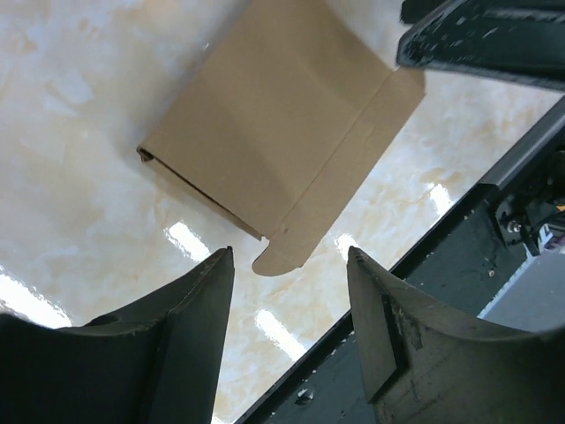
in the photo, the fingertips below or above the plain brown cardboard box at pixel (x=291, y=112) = below
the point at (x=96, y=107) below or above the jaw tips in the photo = above
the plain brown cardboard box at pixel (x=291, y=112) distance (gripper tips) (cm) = 8.8
